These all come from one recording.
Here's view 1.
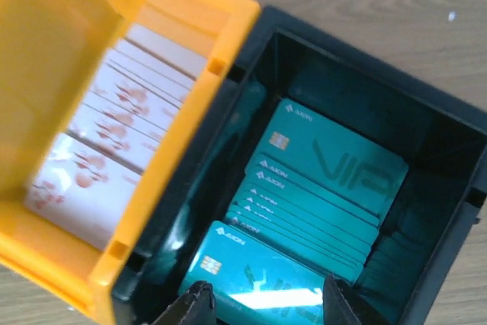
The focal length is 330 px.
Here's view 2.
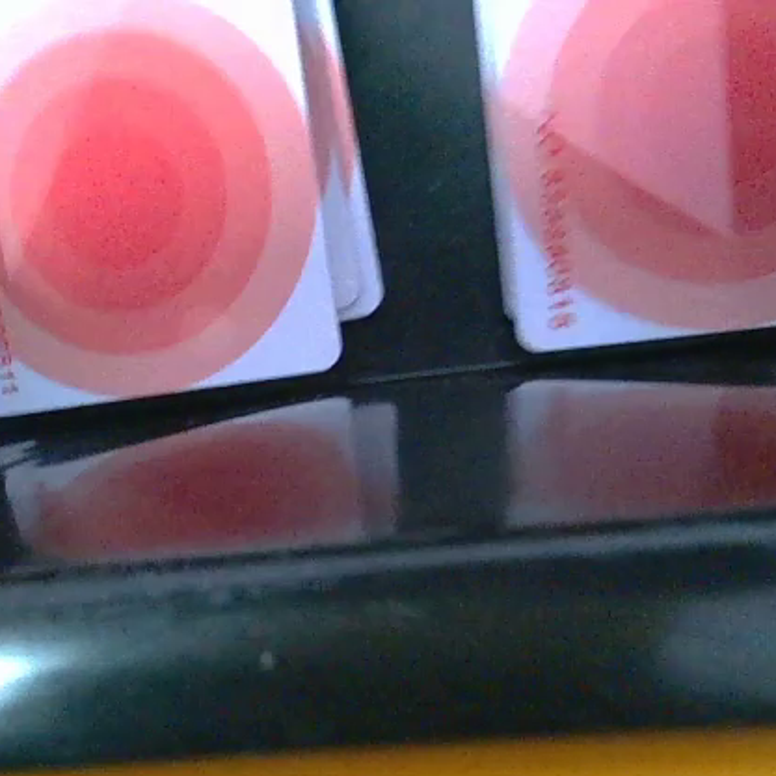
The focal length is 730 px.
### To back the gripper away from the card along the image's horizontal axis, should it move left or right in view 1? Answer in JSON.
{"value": "left"}

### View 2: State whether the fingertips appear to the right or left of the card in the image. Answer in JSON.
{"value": "right"}

